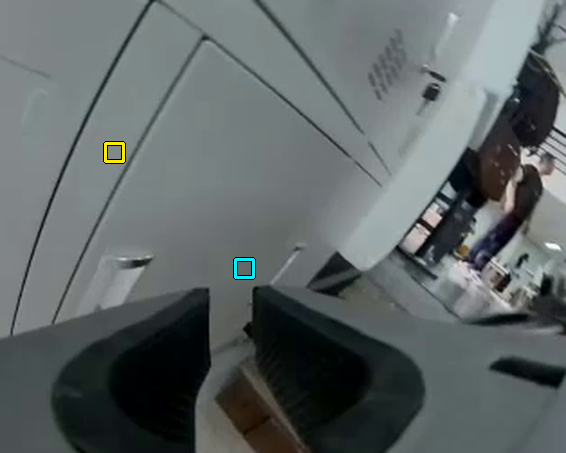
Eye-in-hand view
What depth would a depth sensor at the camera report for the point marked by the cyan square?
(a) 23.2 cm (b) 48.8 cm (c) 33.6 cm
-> c
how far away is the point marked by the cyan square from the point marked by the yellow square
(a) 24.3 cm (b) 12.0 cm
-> a
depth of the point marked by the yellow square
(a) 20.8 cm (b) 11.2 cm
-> b
